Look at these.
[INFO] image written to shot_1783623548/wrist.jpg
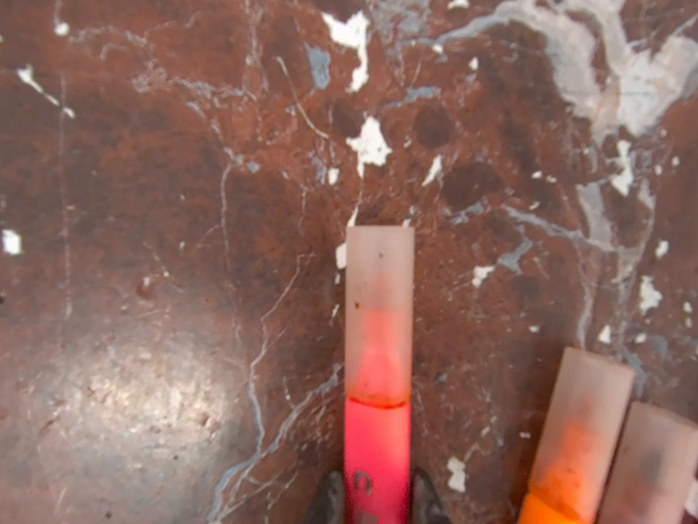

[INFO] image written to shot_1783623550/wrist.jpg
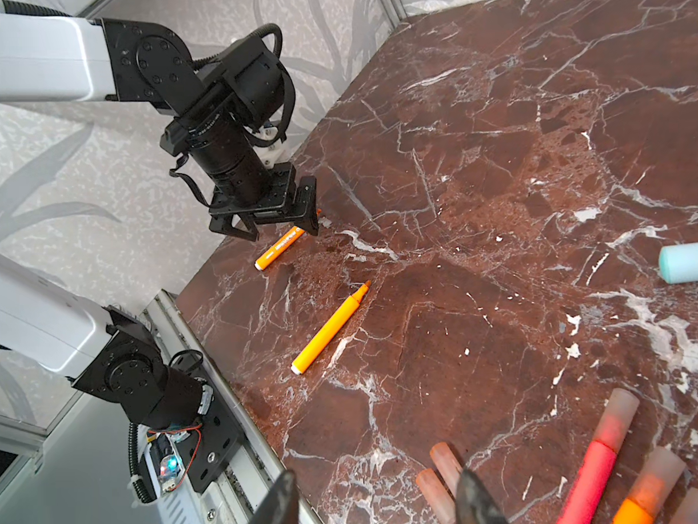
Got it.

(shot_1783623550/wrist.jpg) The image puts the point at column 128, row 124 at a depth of 647 millimeters.
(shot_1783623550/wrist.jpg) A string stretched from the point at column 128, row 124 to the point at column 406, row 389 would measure 596 millimeters.
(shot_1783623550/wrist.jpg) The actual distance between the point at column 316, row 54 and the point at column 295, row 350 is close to 597 millimeters.
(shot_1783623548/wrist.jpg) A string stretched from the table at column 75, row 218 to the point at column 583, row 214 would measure 122 millimeters.
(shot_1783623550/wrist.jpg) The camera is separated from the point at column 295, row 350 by 452 millimeters.
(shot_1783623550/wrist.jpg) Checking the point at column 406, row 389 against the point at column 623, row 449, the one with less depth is the point at column 623, row 449.
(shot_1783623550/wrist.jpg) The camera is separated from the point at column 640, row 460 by 227 millimeters.
